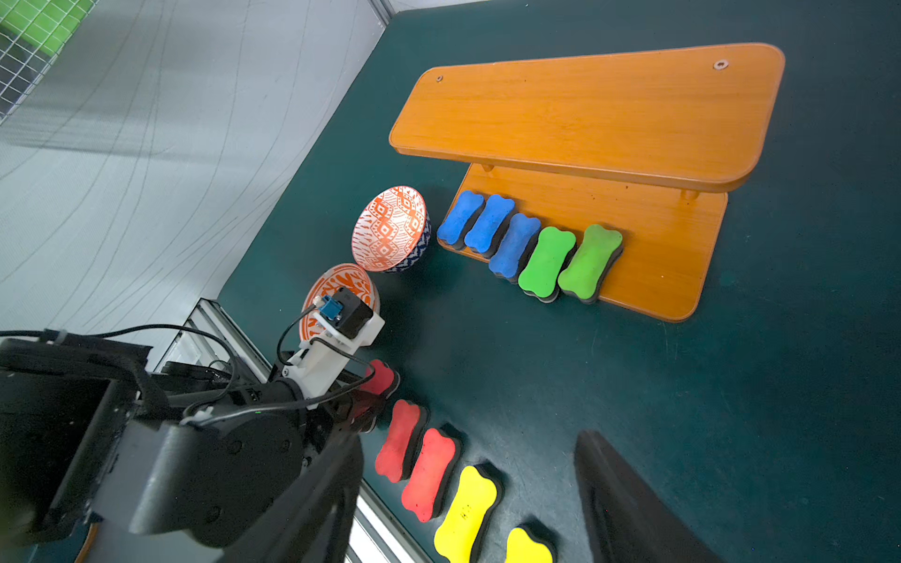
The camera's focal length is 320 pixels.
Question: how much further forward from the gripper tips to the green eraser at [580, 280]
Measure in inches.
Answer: The green eraser at [580, 280]: 8.4 in.

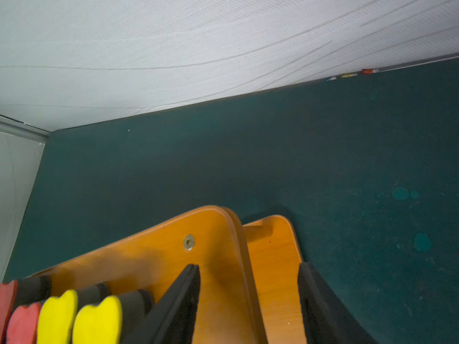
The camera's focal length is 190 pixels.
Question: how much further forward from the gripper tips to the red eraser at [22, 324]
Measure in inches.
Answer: The red eraser at [22, 324]: 0.4 in.

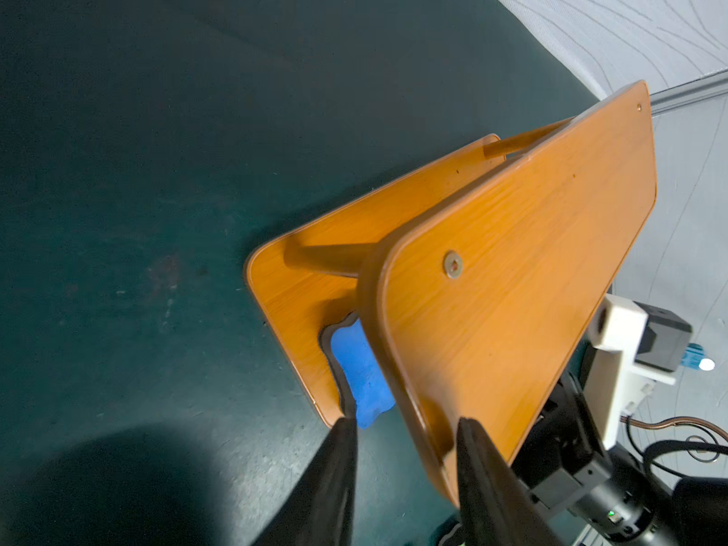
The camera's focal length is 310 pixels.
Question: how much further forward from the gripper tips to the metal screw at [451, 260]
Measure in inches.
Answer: The metal screw at [451, 260]: 0.8 in.

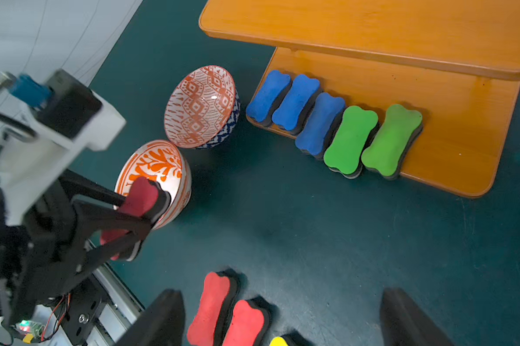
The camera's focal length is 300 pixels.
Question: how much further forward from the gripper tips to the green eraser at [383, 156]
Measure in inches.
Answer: The green eraser at [383, 156]: 8.0 in.

